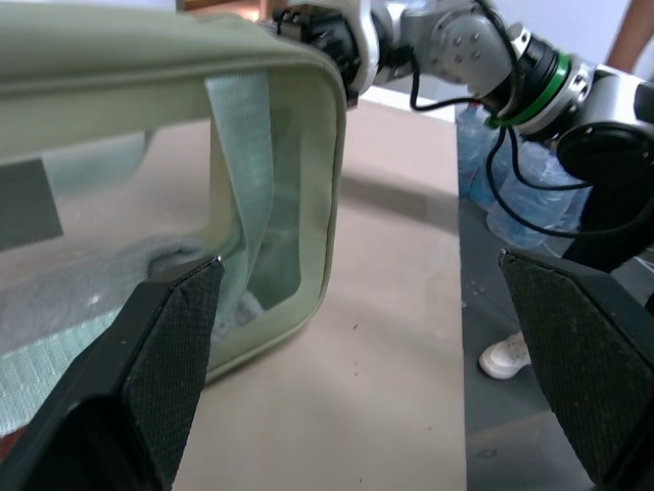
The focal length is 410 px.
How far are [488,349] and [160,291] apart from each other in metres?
1.135

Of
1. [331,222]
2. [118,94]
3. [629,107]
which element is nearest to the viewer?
[118,94]

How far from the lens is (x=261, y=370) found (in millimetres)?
221

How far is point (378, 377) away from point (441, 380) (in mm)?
39

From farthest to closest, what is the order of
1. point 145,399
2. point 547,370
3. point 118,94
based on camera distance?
point 118,94 > point 547,370 > point 145,399

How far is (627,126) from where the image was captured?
29.2 cm

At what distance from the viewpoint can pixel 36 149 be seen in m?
0.112

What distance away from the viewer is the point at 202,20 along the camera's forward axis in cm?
15.8

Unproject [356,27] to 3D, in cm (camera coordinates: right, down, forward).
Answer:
(1.9, -15.0, 27.8)

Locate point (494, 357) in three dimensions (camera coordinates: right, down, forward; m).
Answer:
(0.431, 0.296, 1.052)

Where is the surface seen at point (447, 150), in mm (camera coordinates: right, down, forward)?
(152, -120, 521)

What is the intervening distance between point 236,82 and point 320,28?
157mm

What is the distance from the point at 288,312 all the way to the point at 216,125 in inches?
4.90

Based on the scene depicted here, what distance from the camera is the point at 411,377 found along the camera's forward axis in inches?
9.29

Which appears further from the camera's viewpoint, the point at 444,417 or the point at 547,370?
the point at 444,417

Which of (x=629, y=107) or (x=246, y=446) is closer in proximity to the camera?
(x=246, y=446)

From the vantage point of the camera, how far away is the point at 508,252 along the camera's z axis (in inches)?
3.83

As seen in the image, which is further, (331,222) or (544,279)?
(331,222)

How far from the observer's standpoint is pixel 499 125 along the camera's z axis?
351 mm

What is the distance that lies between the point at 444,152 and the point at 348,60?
263 mm

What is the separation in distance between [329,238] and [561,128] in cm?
23.0

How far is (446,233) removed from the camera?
366 millimetres

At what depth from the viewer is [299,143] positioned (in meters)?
0.195
